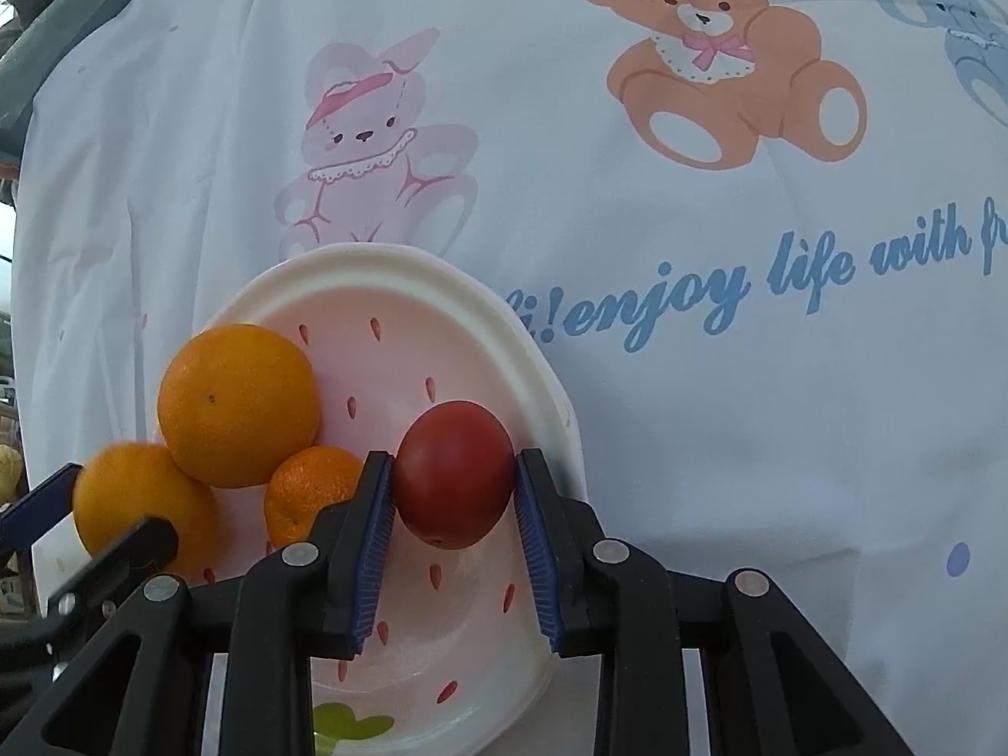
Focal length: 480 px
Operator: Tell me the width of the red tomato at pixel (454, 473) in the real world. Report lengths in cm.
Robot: That'd be about 2.9 cm.
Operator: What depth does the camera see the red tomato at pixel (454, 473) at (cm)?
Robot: About 10.5 cm.
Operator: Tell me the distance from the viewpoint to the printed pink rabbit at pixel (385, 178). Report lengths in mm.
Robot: The depth is 197 mm.
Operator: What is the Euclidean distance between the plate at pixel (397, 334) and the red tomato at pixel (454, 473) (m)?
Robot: Just about 0.075 m.
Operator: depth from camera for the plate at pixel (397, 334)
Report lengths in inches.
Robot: About 6.7 in from the camera.
